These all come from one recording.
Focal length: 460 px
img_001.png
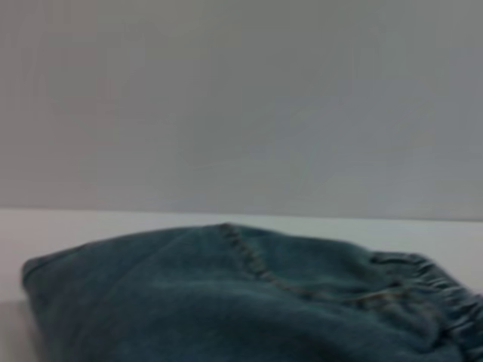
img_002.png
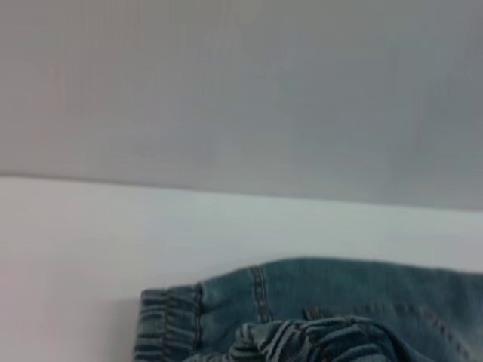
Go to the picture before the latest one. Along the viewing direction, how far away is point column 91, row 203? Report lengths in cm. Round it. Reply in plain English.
The camera is 39 cm from point column 91, row 203.

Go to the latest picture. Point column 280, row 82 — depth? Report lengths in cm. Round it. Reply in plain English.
About 37 cm from the camera.

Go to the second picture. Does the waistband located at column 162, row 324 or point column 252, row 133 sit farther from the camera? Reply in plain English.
My answer is point column 252, row 133.

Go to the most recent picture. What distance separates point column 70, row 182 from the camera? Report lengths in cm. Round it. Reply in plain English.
40 cm or so.

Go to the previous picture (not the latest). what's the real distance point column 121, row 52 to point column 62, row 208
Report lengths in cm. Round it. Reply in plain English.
14 cm

